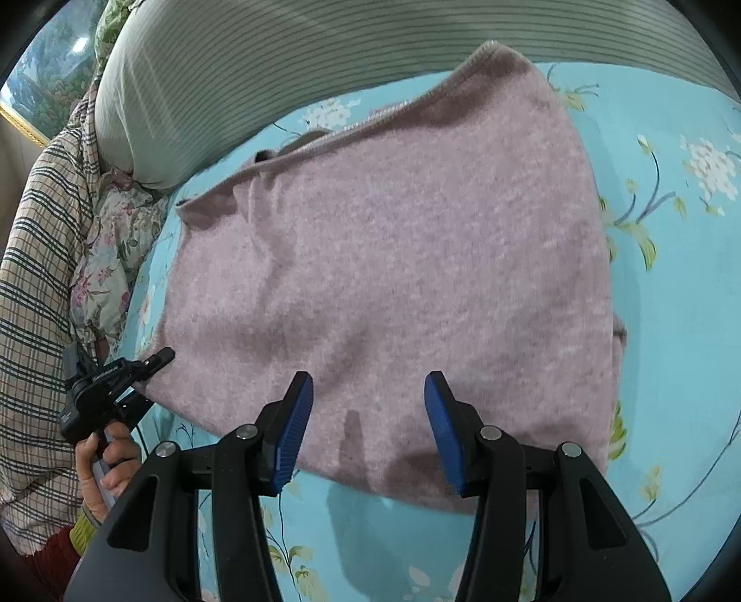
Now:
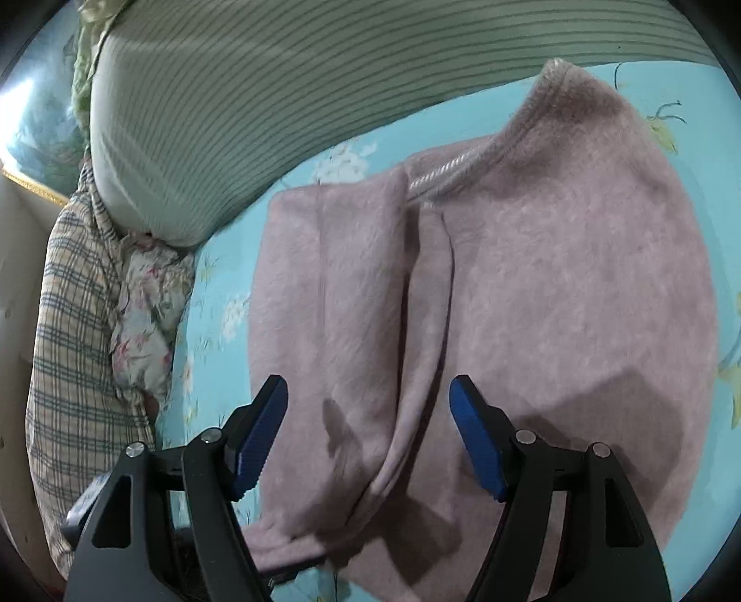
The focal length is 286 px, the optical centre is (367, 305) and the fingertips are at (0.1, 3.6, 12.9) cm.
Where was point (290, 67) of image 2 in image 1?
[306, 35]
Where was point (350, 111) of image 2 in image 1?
[345, 74]
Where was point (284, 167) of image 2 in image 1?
[277, 115]
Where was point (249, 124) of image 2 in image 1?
[259, 74]
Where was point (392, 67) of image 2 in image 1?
[384, 47]
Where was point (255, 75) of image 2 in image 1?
[277, 35]
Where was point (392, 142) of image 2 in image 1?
[372, 99]
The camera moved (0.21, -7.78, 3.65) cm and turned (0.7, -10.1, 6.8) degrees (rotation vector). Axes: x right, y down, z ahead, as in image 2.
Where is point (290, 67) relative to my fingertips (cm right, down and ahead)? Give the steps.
Same point in image 1: (306, 35)
Lens distortion: too large to triangulate
Depth ≈ 16.6 cm
Right of the camera ≈ -6.3 cm
Down from the camera ≈ -19.5 cm
From the fingertips = (right, down, depth) - fingertips = (-6.3, -19.5, 16.6) - (0.1, 3.6, 12.9) = (-6.4, -23.1, 3.7) cm
Between the fingers? no
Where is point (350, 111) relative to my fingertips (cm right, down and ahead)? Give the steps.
Same point in image 1: (345, 74)
Lens distortion: too large to triangulate
Depth ≈ 20.3 cm
Right of the camera ≈ -1.4 cm
Down from the camera ≈ -16.7 cm
From the fingertips = (right, down, depth) - fingertips = (-1.4, -16.7, 20.3) - (0.1, 3.6, 12.9) = (-1.5, -20.3, 7.4) cm
Between the fingers? no
